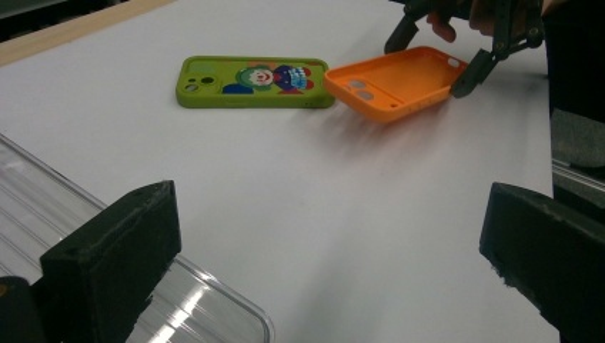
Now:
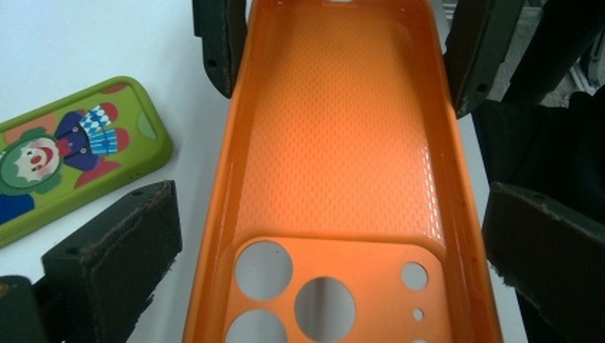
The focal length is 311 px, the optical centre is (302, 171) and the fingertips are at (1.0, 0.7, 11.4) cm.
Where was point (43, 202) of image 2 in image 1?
[258, 94]
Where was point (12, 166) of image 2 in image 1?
[247, 75]
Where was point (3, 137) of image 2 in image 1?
[247, 63]
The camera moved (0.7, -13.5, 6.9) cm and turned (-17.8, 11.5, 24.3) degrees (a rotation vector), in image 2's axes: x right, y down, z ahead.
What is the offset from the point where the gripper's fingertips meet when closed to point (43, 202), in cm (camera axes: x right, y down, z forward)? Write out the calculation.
Same point in image 1: (258, 94)
Lens distortion: small
Without the rotation = (258, 94) rotated by (17.8, -11.5, -24.3) degrees = (125, 19)
Shift in y = 19 - 202 = -183 px
Pixels from centre = 19 - 171 = -152 px
Depth = (focal length * move down - pixels from centre * move ahead) / shift = (311 * (-13.5) - (-152) * 6.9) / (-183) = (-4198.5 - (-1048.8)) / (-183) = -3149.7 / (-183) = 17.2 cm
Right of the camera: about -14.5 cm
Down from the camera: about 1.7 cm
From the fingertips = (right, down, depth) - fingertips = (-14.5, 1.7, 17.2) - (1.0, 0.7, 11.4) = (-15.5, 1.0, 5.8) cm
Between the fingers? no
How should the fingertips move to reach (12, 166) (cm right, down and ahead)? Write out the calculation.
Same point in image 1: (247, 75)
Lens distortion: small
Without the rotation = (247, 75) rotated by (17.8, -11.5, -24.3) degrees = (99, 0)
Shift in y = 0 - 166 = -166 px
Pixels from centre = 0 - 171 = -171 px
Depth = (focal length * move down - pixels from centre * move ahead) / shift = (311 * (-13.5) - (-171) * 6.9) / (-166) = (-4198.5 - (-1179.9)) / (-166) = -3018.6 / (-166) = 18.2 cm
Right of the camera: about -17.2 cm
Down from the camera: about -0.3 cm
From the fingertips = (right, down, depth) - fingertips = (-17.2, -0.3, 18.2) - (1.0, 0.7, 11.4) = (-18.2, -1.0, 6.8) cm
Between the fingers? no
